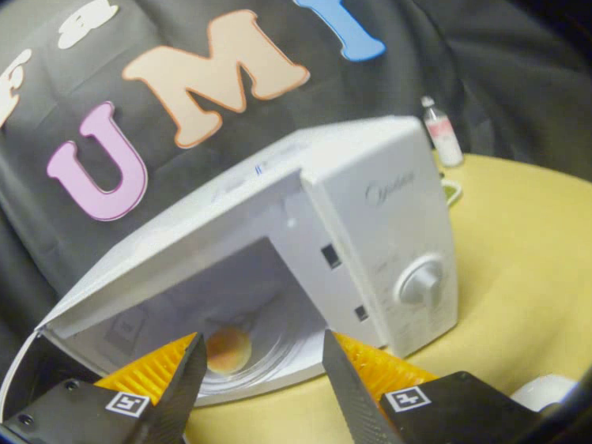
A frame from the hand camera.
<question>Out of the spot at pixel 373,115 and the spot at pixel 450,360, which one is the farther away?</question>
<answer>The spot at pixel 373,115.</answer>
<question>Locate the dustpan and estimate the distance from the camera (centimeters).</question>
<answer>I can't see the dustpan here.</answer>
